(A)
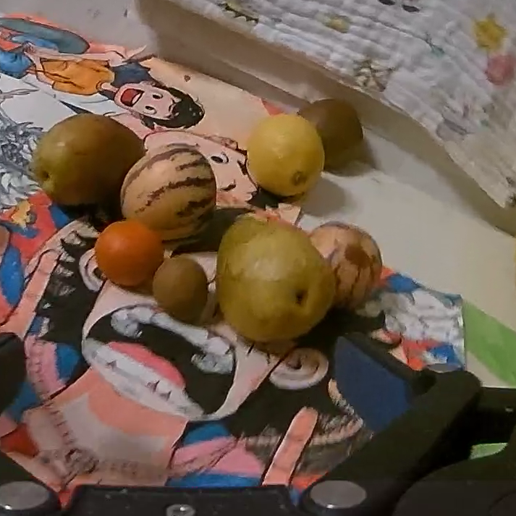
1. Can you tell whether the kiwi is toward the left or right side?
Left
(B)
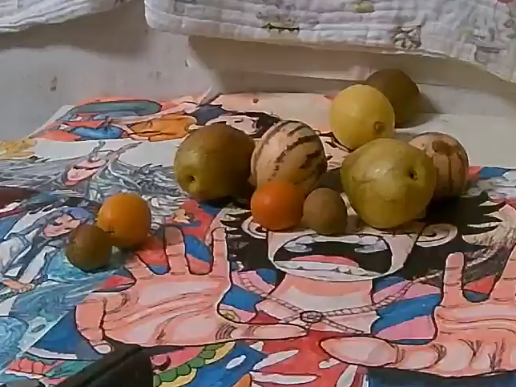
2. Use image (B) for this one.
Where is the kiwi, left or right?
Left
